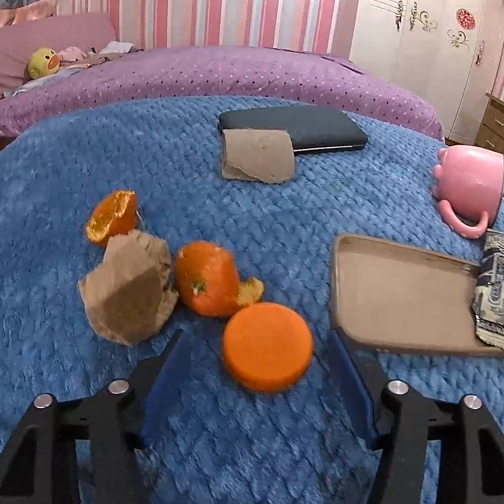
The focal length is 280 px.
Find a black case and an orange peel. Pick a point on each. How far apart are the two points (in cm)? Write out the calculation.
Black case: at (302, 128), depth ≈ 25.7 cm
Orange peel: at (209, 279), depth ≈ 12.3 cm
Difference in the image plane ≈ 16.4 cm
Depth difference = 25.7 − 12.3 = 13.4 cm
Distance = √(difference in the image plane² + depth difference²) = √(16.4² + 13.4²) = 21.2 cm
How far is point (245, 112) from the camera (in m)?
0.260
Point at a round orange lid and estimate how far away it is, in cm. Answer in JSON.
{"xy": [267, 341], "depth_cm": 11.4}
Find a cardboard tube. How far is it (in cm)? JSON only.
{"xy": [257, 161], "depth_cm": 20.2}
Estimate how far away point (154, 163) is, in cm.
21.8
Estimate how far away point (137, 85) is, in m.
0.700
